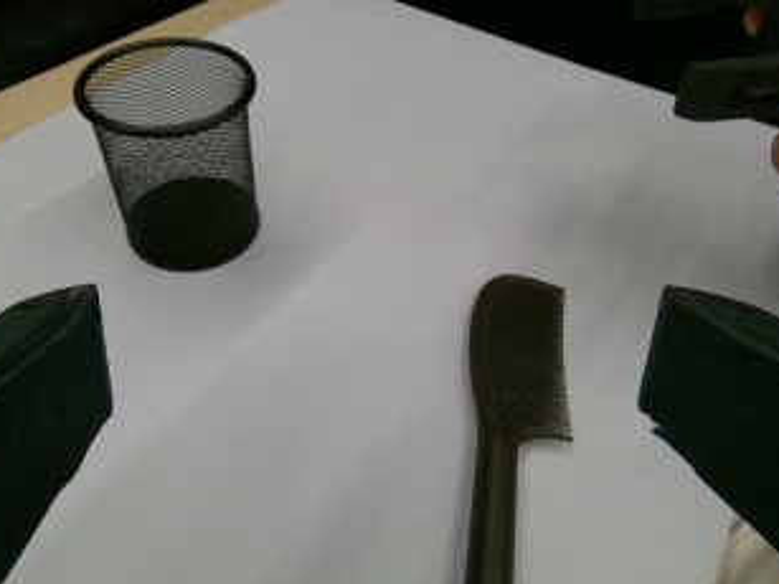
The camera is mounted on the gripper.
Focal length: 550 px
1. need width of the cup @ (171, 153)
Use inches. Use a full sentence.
The cup @ (171, 153) measures 2.9 in across.
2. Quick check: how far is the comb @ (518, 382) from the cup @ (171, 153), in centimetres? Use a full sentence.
The comb @ (518, 382) and the cup @ (171, 153) are 20.6 cm apart.
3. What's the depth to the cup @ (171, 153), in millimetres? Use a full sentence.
The depth of the cup @ (171, 153) is 263 mm.
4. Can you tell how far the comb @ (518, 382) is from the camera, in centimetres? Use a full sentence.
The estimated depth of the comb @ (518, 382) from the camera is 28.1 cm.
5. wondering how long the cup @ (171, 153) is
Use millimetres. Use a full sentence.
Tip to tip, the cup @ (171, 153) measures about 126 mm.
